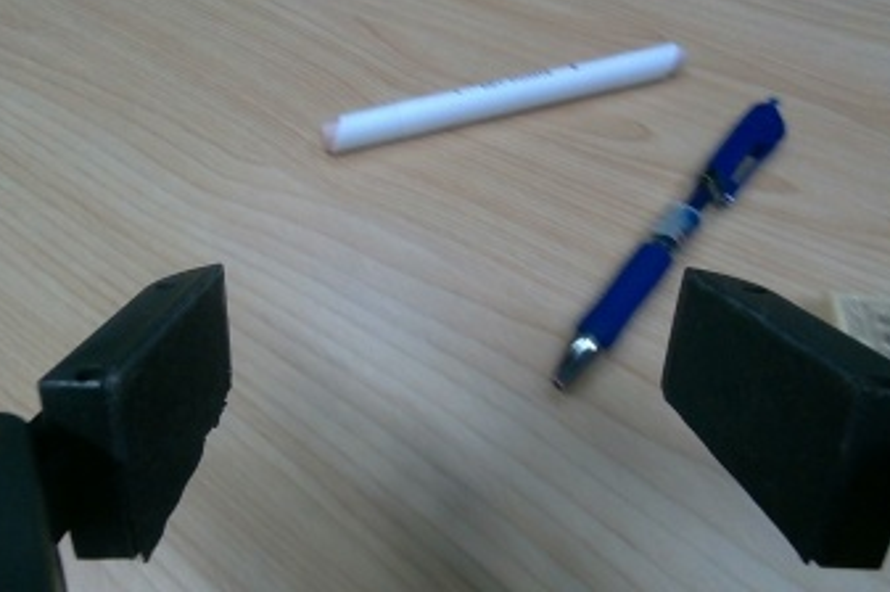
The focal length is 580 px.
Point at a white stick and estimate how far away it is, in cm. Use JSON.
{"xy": [431, 112], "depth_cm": 20.9}
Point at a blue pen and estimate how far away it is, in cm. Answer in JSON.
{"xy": [753, 136], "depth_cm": 19.5}
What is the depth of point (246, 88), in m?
0.236
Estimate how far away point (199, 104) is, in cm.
23.1
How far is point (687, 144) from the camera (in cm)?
20.8
